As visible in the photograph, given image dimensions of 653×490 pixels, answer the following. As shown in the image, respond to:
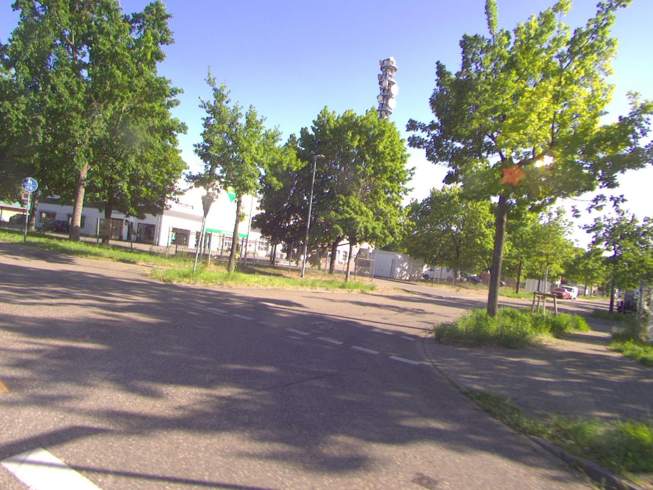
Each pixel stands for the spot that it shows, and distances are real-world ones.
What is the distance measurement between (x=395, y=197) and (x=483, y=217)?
50.8 feet

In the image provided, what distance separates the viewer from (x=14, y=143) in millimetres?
20188

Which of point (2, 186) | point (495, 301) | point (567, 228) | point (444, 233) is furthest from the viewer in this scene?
point (444, 233)

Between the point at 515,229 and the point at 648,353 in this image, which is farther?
the point at 515,229

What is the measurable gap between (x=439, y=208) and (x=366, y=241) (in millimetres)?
16359

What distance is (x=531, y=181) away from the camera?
9153 millimetres

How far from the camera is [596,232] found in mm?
28260

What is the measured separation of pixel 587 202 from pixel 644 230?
891 inches

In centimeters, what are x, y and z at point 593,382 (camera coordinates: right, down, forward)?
(421, 210, 652)

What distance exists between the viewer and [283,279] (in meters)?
20.0

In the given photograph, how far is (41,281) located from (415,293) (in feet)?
70.6

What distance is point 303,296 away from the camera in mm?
15238

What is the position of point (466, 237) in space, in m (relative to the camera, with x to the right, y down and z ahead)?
(14.63, -0.75, 42.95)

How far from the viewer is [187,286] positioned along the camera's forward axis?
44.7 ft

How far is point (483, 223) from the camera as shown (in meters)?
39.2

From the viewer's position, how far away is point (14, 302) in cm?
680

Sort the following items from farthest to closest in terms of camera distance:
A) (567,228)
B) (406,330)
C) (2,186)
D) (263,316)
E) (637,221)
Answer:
(2,186)
(637,221)
(567,228)
(406,330)
(263,316)

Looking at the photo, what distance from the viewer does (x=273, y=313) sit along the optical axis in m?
9.82

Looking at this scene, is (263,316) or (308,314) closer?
(263,316)

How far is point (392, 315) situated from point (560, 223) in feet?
25.1

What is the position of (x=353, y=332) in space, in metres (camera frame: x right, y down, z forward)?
(0.58, 1.83, 8.71)

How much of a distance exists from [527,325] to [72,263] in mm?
15230

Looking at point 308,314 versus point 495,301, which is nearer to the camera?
point 308,314
